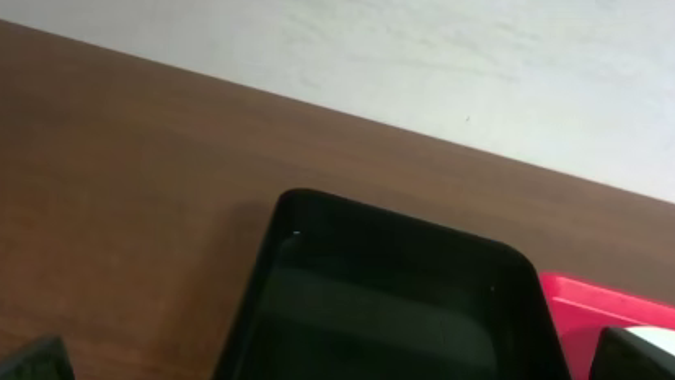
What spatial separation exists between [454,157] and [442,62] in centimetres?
10.6

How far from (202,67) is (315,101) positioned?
0.134 metres

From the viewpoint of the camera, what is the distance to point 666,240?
0.565m

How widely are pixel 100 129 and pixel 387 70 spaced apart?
30.5cm

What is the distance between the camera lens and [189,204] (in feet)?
1.319

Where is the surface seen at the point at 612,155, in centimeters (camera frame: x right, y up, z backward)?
(32.7, 4.1, -62.8)

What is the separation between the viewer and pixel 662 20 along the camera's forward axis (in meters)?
0.545

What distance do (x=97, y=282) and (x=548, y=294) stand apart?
329mm

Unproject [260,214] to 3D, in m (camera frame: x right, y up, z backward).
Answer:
(-0.060, -0.019, -0.415)

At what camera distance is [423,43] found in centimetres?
57.2

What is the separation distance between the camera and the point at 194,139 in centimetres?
48.4

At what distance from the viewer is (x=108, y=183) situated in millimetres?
396

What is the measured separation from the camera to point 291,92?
2.003 feet

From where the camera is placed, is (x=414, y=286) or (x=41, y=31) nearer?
(x=414, y=286)

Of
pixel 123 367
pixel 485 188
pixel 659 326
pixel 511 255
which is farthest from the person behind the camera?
pixel 485 188

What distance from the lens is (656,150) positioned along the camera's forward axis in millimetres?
621

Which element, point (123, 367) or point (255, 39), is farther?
point (255, 39)

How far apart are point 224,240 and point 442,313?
16.2 centimetres

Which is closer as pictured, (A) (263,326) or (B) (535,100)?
(A) (263,326)

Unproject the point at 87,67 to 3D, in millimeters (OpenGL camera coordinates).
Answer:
(-262, 128, -547)

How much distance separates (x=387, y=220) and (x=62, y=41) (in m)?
0.441

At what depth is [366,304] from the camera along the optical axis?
360mm

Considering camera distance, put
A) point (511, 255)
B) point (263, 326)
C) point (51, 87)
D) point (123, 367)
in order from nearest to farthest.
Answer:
point (123, 367), point (263, 326), point (511, 255), point (51, 87)
